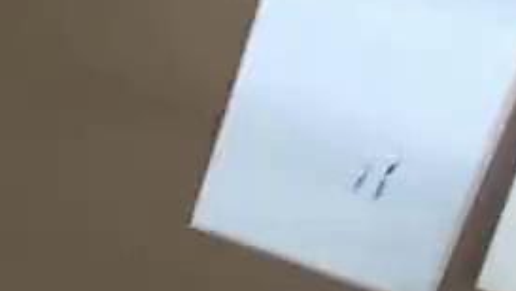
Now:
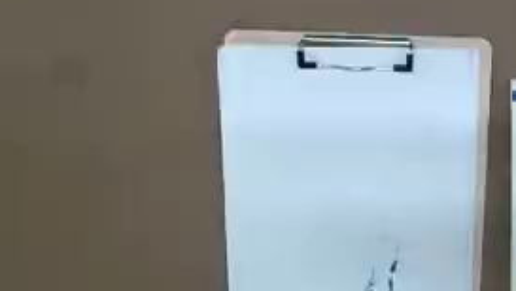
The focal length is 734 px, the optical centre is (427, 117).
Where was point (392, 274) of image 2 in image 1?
[386, 177]
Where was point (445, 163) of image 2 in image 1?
[477, 85]
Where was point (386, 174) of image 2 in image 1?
[416, 76]
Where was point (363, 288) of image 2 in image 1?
[352, 182]
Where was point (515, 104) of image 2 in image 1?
out of view
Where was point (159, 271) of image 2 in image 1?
[155, 98]
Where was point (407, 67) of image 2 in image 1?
out of view
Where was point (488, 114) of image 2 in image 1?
out of view
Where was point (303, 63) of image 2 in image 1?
out of view
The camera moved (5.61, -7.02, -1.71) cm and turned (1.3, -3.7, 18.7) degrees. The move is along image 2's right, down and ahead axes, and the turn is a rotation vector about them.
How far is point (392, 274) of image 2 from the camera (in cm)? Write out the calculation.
In image 1: (386, 177)
Lens distortion: small
Without the rotation = (386, 177) rotated by (-1.3, 3.7, -18.7) degrees = (457, 196)
Disparity in y = 196 − 274 = -78 px
Pixels from centre = 196 − 117 = 79 px
Depth = (focal length × move down − pixels from centre × move ahead) / disparity = (734 × (-7.02) − 79 × (-1.71)) / (-78) = (-5152.68 − (-135.09)) / (-78) = -5017.59 / (-78) = 64.3 cm
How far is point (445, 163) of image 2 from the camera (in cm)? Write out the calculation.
In image 1: (477, 85)
Lens distortion: small
Without the rotation = (477, 85) rotated by (-1.3, 3.7, -18.7) degrees = (514, 79)
Disparity in y = 79 − 163 = -84 px
Pixels from centre = 79 − 117 = -38 px
Depth = (focal length × move down − pixels from centre × move ahead) / disparity = (734 × (-7.02) − (-38) × (-1.71)) / (-84) = (-5152.68 − 64.98) / (-84) = -5217.66 / (-84) = 62.1 cm
